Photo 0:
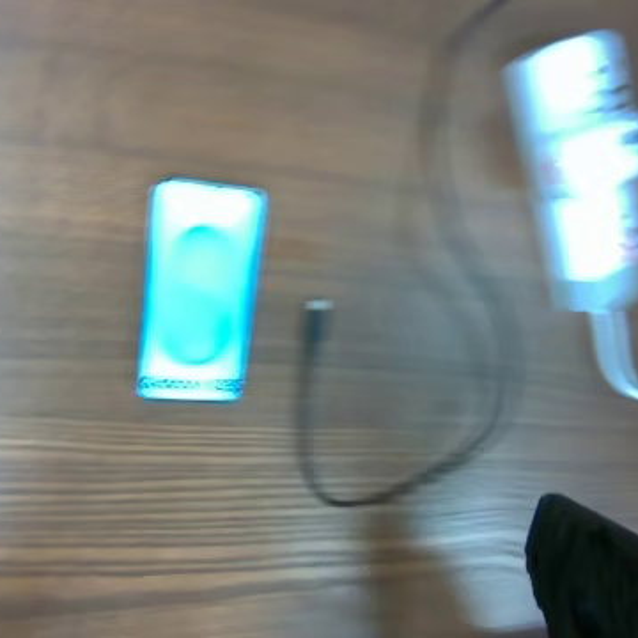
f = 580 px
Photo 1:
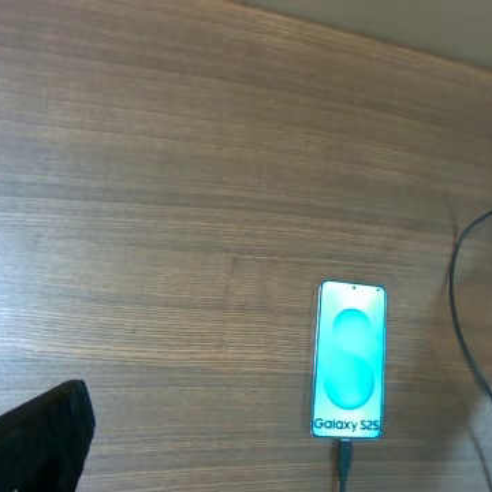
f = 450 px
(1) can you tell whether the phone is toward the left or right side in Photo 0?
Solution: left
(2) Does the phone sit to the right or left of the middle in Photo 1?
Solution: right
